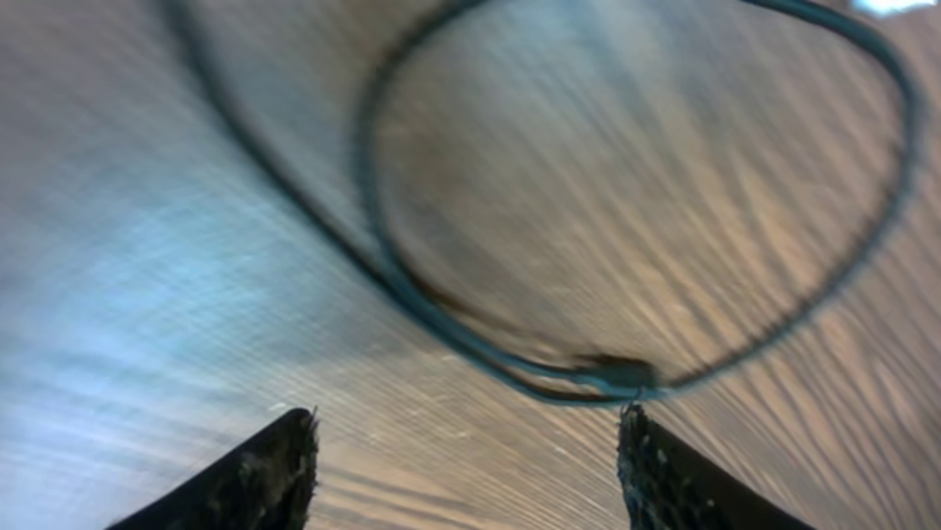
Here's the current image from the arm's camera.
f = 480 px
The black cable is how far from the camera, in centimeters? 18.3 centimetres or so.
